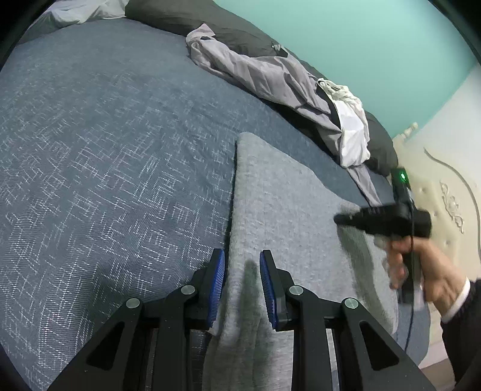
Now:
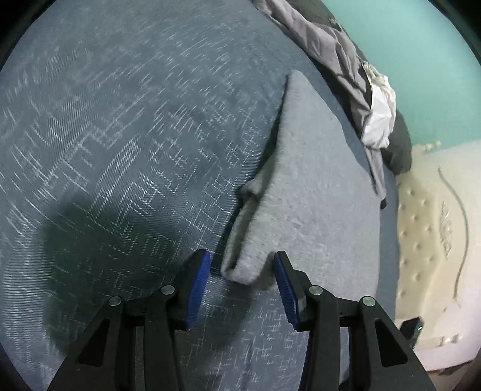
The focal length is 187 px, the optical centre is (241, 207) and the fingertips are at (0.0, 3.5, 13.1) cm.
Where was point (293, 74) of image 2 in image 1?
[242, 140]
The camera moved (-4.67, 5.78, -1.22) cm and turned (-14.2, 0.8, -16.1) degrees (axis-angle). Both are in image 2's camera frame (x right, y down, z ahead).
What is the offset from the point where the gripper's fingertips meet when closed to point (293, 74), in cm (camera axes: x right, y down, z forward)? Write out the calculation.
Same point in image 1: (242, 140)
Lens distortion: too large to triangulate
Depth by eye ≈ 20.4 cm
Right of the camera ≈ 7.2 cm
Down from the camera ≈ -18.5 cm
From the fingertips = (right, down, depth) − fingertips = (7.2, -18.5, 20.4) − (0.0, 3.5, 13.1) = (7.2, -22.0, 7.3) cm
Between the fingers? no
